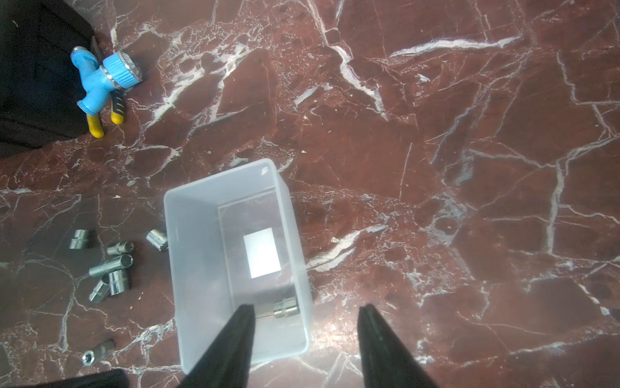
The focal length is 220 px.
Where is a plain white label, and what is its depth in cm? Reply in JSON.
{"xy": [263, 260], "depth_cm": 24.6}
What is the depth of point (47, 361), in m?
0.284
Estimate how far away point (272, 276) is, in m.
0.242
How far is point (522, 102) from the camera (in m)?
0.223
